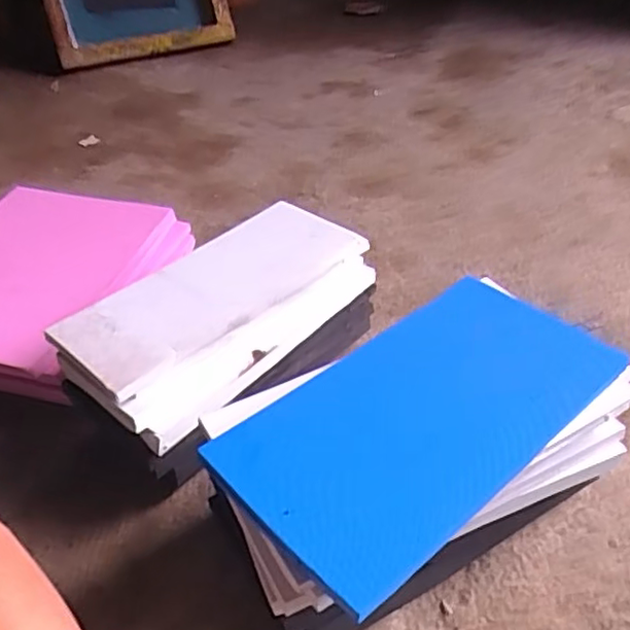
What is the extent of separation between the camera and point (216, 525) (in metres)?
0.556

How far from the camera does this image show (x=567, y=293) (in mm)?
788

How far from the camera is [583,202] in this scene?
93.4 cm

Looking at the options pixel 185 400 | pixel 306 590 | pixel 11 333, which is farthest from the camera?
pixel 11 333

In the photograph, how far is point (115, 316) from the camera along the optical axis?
1.911ft

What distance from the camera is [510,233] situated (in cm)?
88.3

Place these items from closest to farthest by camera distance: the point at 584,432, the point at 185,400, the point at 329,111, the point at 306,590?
1. the point at 306,590
2. the point at 584,432
3. the point at 185,400
4. the point at 329,111

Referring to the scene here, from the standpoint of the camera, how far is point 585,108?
3.877 feet

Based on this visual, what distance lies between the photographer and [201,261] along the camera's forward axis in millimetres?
649

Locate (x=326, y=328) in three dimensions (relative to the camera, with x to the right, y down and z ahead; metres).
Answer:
(0.012, 0.014, 0.645)

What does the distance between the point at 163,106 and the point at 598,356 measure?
3.100 feet

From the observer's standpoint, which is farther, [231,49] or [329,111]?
[231,49]

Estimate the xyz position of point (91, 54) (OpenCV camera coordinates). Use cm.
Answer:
(-45.8, -53.3, 134.6)

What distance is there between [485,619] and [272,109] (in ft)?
3.058

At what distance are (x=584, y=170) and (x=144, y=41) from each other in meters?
0.922

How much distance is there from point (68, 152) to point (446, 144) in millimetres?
619

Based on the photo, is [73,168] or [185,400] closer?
[185,400]

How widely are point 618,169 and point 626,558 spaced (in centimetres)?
67.6

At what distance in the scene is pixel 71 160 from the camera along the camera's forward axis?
1071mm

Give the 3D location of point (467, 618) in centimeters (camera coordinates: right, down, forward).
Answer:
(11.6, 23.1, 50.1)

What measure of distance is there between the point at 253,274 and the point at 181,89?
0.828 meters

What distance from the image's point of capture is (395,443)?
46.0 cm

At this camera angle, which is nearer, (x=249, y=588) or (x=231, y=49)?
(x=249, y=588)
